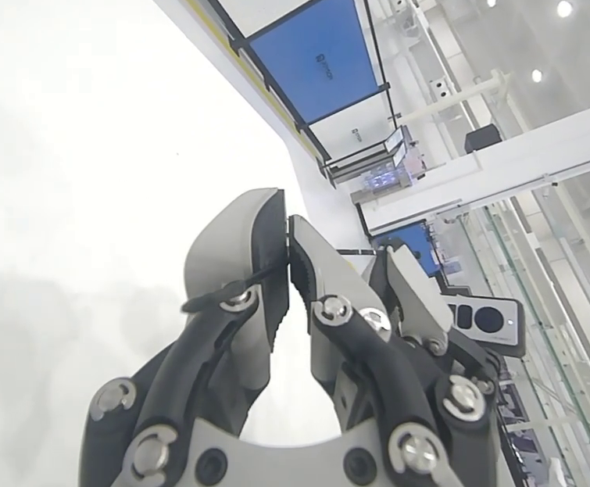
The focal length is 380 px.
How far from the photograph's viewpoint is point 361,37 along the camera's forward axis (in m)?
2.531

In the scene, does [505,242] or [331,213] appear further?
[505,242]

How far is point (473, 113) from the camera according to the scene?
16.688 feet

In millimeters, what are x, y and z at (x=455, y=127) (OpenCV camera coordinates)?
(2357, -1705, 5070)

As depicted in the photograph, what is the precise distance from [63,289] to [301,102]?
3.146 metres

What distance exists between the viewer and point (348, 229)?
12.928 ft

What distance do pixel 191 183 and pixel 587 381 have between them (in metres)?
6.332

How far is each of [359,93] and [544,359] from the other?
4.661 metres

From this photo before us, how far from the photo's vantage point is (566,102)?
4.135 metres

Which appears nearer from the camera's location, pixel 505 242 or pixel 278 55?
pixel 278 55

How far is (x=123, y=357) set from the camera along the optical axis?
8.85 inches

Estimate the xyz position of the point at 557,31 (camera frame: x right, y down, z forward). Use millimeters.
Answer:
(3017, -2447, 3892)

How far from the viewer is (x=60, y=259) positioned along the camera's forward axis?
20.3 cm

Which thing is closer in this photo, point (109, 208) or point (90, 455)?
point (90, 455)

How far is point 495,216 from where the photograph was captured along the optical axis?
549.8cm

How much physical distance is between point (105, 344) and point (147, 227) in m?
0.098

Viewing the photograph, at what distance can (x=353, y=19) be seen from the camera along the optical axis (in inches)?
93.34
